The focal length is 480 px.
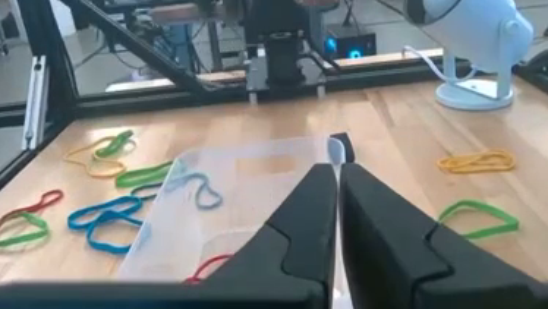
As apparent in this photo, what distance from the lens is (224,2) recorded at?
292mm

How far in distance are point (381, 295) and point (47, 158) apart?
648 mm

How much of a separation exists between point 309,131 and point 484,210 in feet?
0.86

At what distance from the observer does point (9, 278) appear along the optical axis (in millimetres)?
413

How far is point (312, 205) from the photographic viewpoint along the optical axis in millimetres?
84

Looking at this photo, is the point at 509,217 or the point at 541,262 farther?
the point at 509,217

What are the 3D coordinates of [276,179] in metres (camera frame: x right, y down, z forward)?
(0.003, 0.026, 0.519)

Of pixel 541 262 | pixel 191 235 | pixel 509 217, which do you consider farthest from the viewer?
pixel 191 235

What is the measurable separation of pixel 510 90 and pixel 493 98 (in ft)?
0.09

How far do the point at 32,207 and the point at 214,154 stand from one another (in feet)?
0.67

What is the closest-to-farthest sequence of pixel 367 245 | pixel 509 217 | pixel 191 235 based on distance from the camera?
pixel 367 245 → pixel 509 217 → pixel 191 235

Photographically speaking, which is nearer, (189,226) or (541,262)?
(541,262)

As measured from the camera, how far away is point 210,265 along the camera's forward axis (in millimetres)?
394

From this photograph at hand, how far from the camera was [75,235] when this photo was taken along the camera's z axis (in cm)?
46.5

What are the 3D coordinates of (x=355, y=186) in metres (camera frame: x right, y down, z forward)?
(0.016, 0.006, 0.095)

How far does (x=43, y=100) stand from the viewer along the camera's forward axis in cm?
70.4

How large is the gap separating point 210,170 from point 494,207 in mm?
303

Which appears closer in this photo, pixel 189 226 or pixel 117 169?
pixel 189 226

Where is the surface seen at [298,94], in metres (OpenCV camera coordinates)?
(0.039, -0.097, 0.755)

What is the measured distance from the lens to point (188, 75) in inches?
30.02

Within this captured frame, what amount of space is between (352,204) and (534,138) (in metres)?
0.53

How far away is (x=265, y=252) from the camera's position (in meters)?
0.07

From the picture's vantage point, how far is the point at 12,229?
48.7 cm
